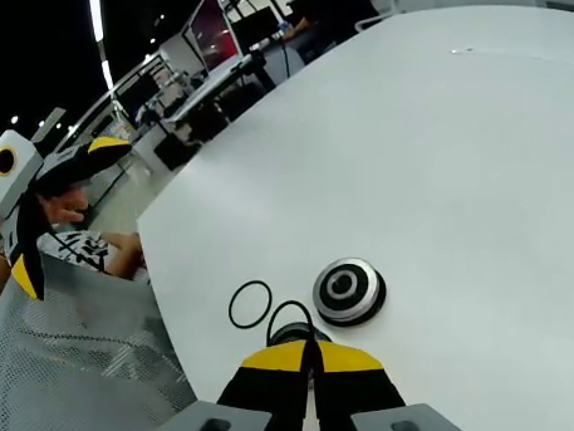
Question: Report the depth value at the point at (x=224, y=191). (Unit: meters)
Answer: Around 0.368 meters.

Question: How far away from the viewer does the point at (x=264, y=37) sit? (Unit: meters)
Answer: Looks like 2.220 meters.

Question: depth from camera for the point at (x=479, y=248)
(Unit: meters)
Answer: The point at (x=479, y=248) sits about 0.132 meters away.

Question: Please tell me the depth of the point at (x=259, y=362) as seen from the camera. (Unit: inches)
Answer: Looks like 3.2 inches.

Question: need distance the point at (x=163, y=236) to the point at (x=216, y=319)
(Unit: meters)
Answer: I'd say 0.227 meters.

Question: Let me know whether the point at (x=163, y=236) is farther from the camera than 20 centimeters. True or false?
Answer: true

